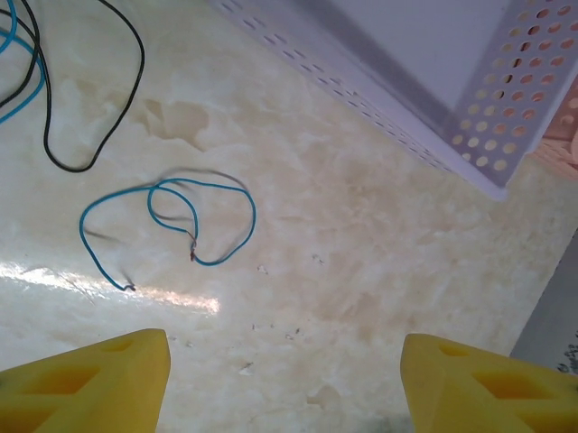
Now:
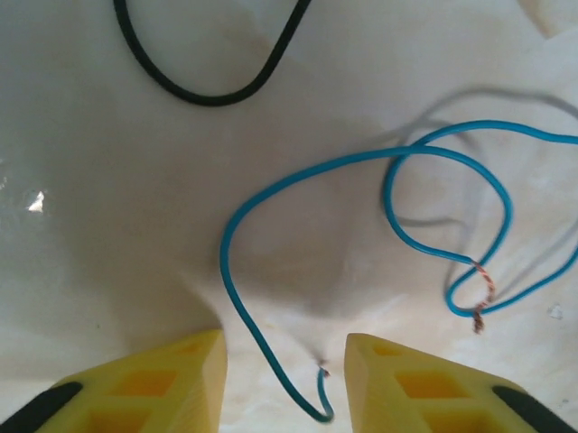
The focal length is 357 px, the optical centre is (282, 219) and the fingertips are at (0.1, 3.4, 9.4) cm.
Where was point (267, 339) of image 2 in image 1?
[102, 266]
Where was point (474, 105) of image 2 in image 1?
[180, 173]
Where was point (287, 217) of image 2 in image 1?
[107, 212]
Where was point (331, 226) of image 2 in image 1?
[127, 217]
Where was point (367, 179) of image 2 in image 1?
[140, 199]
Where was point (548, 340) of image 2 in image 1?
[266, 286]
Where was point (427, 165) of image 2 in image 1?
[165, 194]
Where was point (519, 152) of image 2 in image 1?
[207, 191]
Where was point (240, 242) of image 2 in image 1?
[88, 221]
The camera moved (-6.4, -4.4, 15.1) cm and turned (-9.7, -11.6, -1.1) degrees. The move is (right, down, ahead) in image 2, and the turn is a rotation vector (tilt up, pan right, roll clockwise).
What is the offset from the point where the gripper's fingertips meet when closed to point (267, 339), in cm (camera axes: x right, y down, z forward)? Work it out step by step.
In image 1: (102, 266)
Lens distortion: small
With the camera's turn undone = (102, 266) rotated by (9.7, 11.6, 1.1) degrees = (186, 201)
Shift in y = 201 - 339 = -138 px
Pixels from centre = 201 - 219 = -18 px
Depth = (focal length * move down - pixels from centre * move ahead) / shift = (357 * (-4.4) - (-18) * 15.1) / (-138) = (-1570.8 - (-271.8)) / (-138) = -1299 / (-138) = 9.4 cm
Right of the camera = (x - centre x) * depth / focal length = (267 - 282) * 9.4 / 357 = -0.4 cm
Down from the camera = (y - centre y) * depth / focal length = (339 - 219) * 9.4 / 357 = 3.2 cm
From the fingertips = (right, down, depth) - fingertips = (-0.4, 3.2, 9.4) - (0.1, 3.4, 9.4) = (-0.5, -0.2, 0.0) cm
Between the fingers? yes
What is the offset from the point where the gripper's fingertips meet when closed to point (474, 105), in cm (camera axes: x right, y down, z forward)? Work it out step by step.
In image 1: (180, 173)
Lens distortion: small
With the camera's turn undone = (180, 173) rotated by (9.7, 11.6, 1.1) degrees = (254, 111)
Shift in x = 254 - 474 = -220 px
Pixels from centre = 254 - 282 = -28 px
Depth = (focal length * move right - pixels from centre * move ahead) / shift = (357 * (-6.4) - (-28) * 15.1) / (-220) = (-2284.8 - (-422.8)) / (-220) = -1862 / (-220) = 8.5 cm
Right of the camera = (x - centre x) * depth / focal length = (474 - 282) * 8.5 / 357 = 4.6 cm
Down from the camera = (y - centre y) * depth / focal length = (105 - 219) * 8.5 / 357 = -2.7 cm
From the fingertips = (right, down, depth) - fingertips = (4.6, -2.7, 8.5) - (0.1, 3.4, 9.4) = (4.5, -6.1, -0.9) cm
Between the fingers? no
